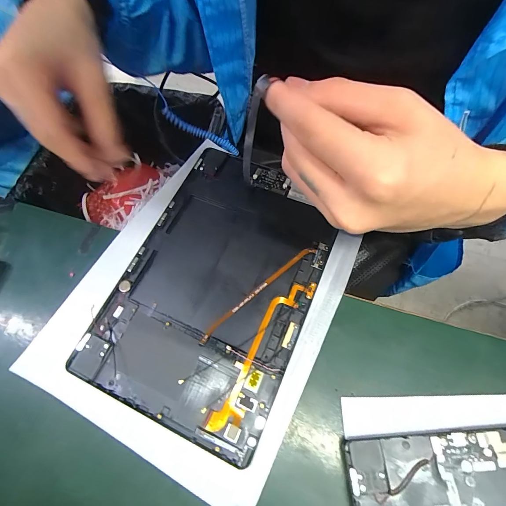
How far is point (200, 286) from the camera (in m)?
0.24
